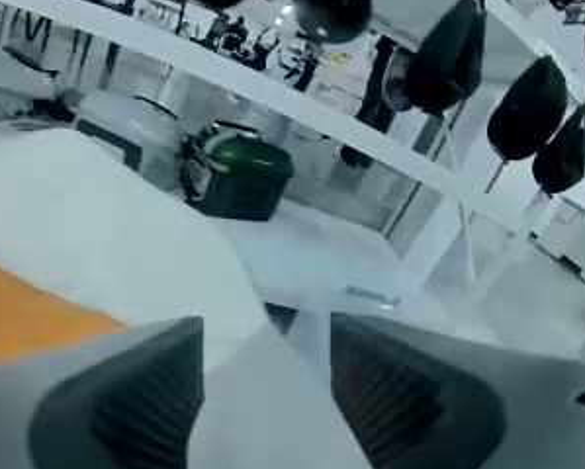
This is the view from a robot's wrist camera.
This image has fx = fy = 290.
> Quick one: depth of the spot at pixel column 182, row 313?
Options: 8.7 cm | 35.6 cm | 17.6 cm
35.6 cm
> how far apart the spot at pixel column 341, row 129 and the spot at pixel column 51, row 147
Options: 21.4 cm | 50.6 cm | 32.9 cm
50.6 cm
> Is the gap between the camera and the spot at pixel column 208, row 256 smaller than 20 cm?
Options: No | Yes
No
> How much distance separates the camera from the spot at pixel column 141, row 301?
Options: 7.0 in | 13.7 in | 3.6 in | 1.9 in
13.7 in
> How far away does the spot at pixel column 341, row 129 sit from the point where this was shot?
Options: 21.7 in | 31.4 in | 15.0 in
21.7 in
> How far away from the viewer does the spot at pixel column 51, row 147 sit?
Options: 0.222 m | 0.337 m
0.337 m
